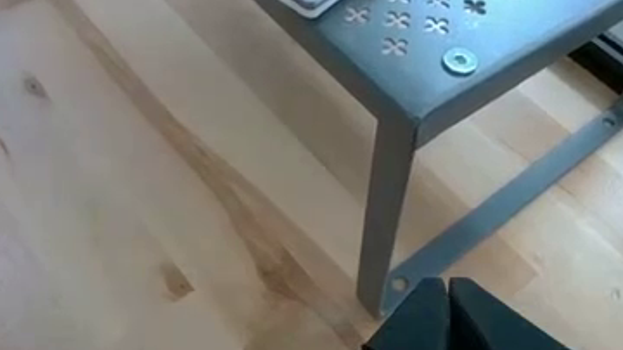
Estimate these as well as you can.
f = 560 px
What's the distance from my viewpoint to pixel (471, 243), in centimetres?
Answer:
27.2
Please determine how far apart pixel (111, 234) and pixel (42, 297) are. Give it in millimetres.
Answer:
38
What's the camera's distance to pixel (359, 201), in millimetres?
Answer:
288
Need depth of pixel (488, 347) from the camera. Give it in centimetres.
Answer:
7.2
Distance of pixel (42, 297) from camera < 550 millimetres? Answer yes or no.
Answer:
Yes.
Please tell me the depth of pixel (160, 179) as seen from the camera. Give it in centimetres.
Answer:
29.7
